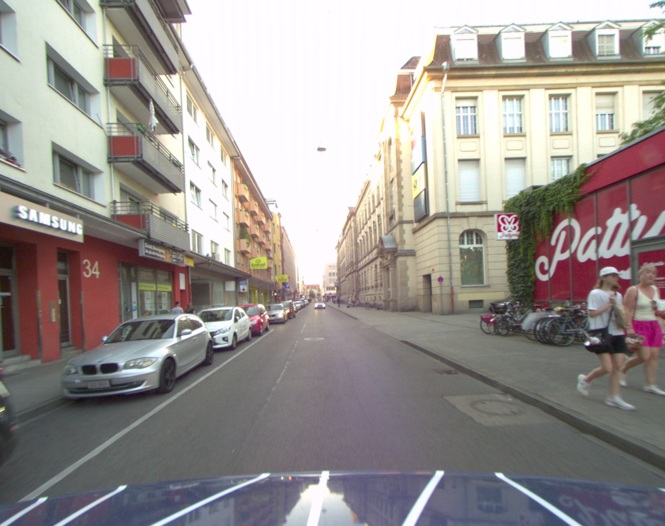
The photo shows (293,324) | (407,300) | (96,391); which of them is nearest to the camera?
(96,391)

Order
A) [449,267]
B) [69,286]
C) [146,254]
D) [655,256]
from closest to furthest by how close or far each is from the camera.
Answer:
[655,256]
[69,286]
[146,254]
[449,267]

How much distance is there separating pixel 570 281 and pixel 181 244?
1500 centimetres

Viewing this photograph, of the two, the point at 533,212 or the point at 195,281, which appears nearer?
the point at 533,212

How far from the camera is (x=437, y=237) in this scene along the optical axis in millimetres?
24740

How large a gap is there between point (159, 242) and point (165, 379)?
8371 mm

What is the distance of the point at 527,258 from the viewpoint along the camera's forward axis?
12.9m

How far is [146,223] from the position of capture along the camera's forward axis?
1244 centimetres

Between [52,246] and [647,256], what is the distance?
51.1ft

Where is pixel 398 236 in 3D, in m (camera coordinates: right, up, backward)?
(5.90, 2.25, -30.73)

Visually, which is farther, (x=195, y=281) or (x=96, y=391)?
(x=195, y=281)

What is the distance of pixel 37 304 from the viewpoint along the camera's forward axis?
8.74 m

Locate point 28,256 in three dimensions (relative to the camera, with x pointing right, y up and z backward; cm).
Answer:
(-800, 14, -881)

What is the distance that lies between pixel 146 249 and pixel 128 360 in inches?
304

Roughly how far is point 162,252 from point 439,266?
18.1 metres

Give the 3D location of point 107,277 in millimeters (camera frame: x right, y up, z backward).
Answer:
(-8013, -544, -11854)

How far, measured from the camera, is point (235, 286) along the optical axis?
2759 centimetres

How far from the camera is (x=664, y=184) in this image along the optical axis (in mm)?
8200

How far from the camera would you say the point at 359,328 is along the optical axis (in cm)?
1788

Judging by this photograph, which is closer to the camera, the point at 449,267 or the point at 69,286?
the point at 69,286

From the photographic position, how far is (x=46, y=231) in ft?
25.7

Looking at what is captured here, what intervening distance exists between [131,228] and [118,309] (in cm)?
306

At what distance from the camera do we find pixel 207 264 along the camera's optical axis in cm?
1948
